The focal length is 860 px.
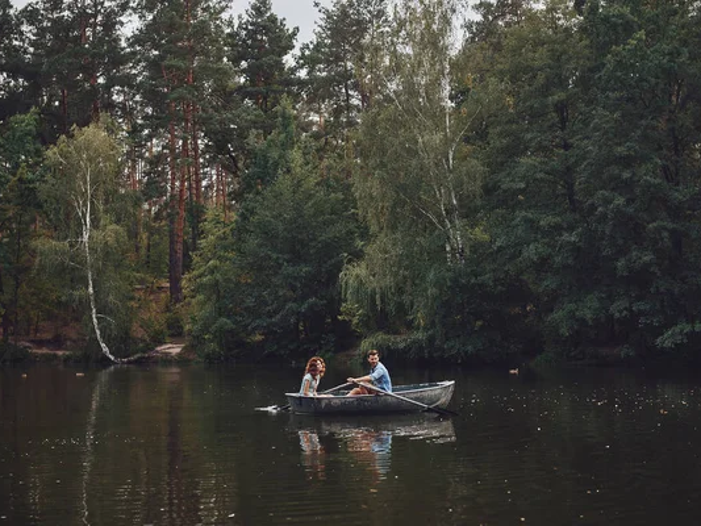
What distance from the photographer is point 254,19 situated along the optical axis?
200 feet

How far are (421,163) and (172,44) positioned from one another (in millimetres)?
22690

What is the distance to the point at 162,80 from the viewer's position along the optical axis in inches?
2082

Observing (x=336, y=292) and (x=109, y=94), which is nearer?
(x=336, y=292)

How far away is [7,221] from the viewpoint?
52.9 m

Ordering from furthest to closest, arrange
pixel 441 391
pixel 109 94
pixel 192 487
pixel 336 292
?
1. pixel 109 94
2. pixel 336 292
3. pixel 441 391
4. pixel 192 487

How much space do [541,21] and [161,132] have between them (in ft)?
87.7

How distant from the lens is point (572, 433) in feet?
57.6

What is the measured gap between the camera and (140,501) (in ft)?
40.2

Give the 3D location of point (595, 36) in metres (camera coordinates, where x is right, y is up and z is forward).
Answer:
(10.93, 10.14, 38.30)

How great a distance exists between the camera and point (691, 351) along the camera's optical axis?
118 feet

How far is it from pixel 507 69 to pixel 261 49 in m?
24.6

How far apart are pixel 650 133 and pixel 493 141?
24.7 feet

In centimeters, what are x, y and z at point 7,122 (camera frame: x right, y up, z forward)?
(-2330, 951, 5896)

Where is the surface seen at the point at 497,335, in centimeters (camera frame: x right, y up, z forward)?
(686, -340, 4003)

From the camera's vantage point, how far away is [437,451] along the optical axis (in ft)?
52.1

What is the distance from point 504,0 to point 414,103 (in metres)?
19.9

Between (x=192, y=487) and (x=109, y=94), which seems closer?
(x=192, y=487)

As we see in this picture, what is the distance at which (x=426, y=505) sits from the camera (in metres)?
11.4

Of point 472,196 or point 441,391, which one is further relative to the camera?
point 472,196

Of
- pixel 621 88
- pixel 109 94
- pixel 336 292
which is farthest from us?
pixel 109 94

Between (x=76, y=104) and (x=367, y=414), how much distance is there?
41.3m

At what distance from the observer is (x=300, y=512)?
37.2 feet
